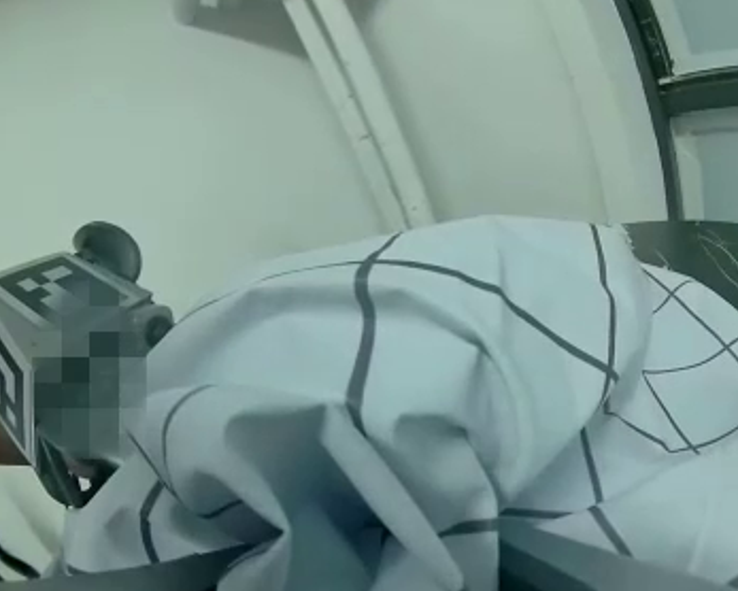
Operator: Let me check the distance from point (283, 164) to point (658, 130). In millimeters, please. Roughly is fine. Return JSON.
Robot: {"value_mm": 1289}
Operator: In this picture, how far from the camera is point (430, 139), in millimeters? Roughly is fine. Return JSON.
Robot: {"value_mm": 1106}
Operator: Estimate the real-world distance between point (596, 179) and point (260, 120). In millimeters, please. Roughly is fine. Return JSON.
Robot: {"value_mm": 1217}
Operator: I want to know how far point (260, 120) is from the camera. In millimeters, please. Roughly is fine. Return JSON.
Robot: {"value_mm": 1251}
Operator: Say whether point (622, 109) sits closer to the lens than point (658, 130) does. Return JSON.
Robot: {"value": true}
Operator: Let me know the depth of point (283, 164). In millimeters, please. Roughly is fine. Return JSON.
Robot: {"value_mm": 1298}
Operator: Calculate the distance from point (622, 109) to point (430, 139). In millimeters, please. Roughly is fine. Return JSON.
Robot: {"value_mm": 642}
Operator: Who's farther from the camera here, point (602, 94) or point (596, 179)? Return JSON.
Robot: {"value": "point (596, 179)"}
